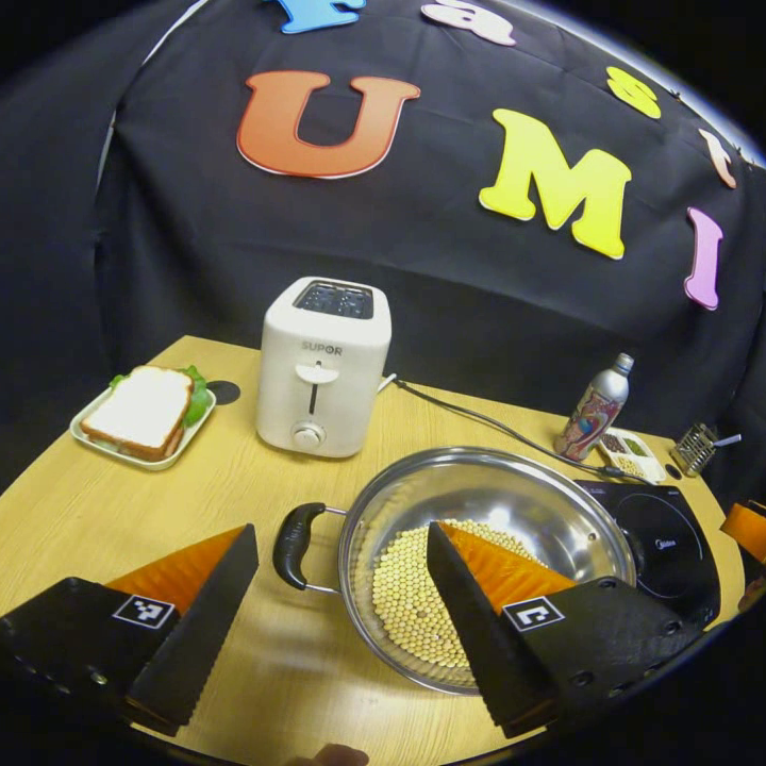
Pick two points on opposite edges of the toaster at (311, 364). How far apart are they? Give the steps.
Actual size ≈ 11.0 cm
Edge pixels: (260, 356), (382, 376)
Size in pixels = √((382 − 260)² + (376 − 356)²) = 124 px
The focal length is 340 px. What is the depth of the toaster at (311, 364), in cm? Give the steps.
Depth = focal length × actual size ÷ size in pixels = 340 × 11.0 ÷ 124 = 30.2 cm
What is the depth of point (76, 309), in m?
0.429
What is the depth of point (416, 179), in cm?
46.6
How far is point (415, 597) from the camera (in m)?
0.209
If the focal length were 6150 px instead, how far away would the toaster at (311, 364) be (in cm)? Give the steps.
Depth = focal length × actual size ÷ size in pixels = 6150 × 11.0 ÷ 124 = 545.6 cm
